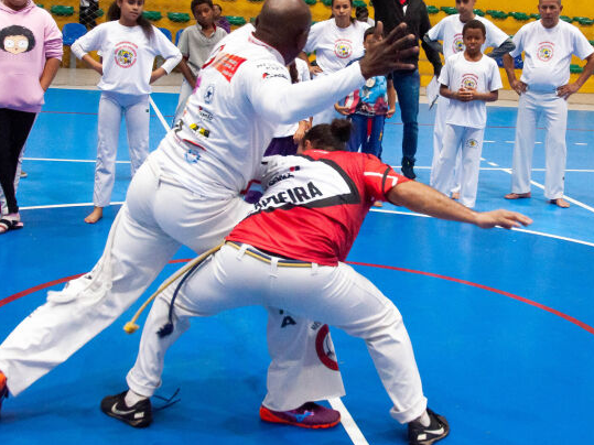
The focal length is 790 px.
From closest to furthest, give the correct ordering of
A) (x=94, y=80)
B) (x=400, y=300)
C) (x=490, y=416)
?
(x=490, y=416) → (x=400, y=300) → (x=94, y=80)

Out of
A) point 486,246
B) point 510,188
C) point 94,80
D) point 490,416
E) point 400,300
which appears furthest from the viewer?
point 94,80

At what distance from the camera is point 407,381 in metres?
3.77

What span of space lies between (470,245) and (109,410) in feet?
14.2

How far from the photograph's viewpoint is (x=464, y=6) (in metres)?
9.40

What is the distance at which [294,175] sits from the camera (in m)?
3.70

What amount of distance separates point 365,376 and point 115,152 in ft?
13.0

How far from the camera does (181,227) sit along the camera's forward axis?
3776mm

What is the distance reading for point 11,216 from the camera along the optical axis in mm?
6929

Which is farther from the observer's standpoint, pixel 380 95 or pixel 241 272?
pixel 380 95

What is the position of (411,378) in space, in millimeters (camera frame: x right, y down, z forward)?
(548, 745, 3775)

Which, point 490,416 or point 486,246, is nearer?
point 490,416

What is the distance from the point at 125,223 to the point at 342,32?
5.52 meters

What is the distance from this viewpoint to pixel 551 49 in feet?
30.3

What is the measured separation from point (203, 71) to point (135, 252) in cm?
99

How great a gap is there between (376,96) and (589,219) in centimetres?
272

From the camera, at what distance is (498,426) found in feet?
13.3

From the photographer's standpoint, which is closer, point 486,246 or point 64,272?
point 64,272

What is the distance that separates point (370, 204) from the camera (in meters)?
3.80

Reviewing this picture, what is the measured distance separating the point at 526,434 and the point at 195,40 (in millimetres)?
7087

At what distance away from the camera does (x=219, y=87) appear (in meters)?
3.65

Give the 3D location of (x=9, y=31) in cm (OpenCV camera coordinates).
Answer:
(-239, -159, 651)

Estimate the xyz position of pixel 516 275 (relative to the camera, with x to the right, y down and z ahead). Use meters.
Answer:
(1.81, 0.44, 6.50)
